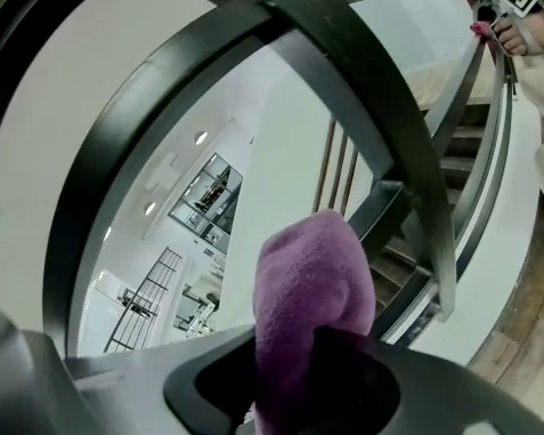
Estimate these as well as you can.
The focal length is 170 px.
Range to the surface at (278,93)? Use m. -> 1.46
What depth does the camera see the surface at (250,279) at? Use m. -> 1.82
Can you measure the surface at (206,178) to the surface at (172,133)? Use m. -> 2.46
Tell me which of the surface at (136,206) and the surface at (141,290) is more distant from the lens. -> surface at (136,206)
